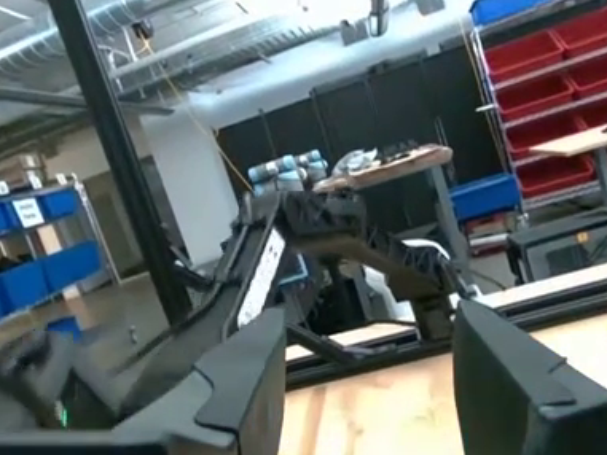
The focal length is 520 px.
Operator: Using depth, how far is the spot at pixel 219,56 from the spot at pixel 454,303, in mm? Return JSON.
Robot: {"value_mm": 4836}
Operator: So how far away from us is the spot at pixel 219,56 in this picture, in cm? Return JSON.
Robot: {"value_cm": 509.6}
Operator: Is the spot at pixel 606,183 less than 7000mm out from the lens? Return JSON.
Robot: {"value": true}
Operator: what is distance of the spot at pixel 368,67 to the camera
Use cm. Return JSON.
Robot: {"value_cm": 484.2}
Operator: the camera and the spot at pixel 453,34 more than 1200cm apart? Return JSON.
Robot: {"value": false}
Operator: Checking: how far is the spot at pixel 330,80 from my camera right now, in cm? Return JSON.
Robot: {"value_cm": 502.7}
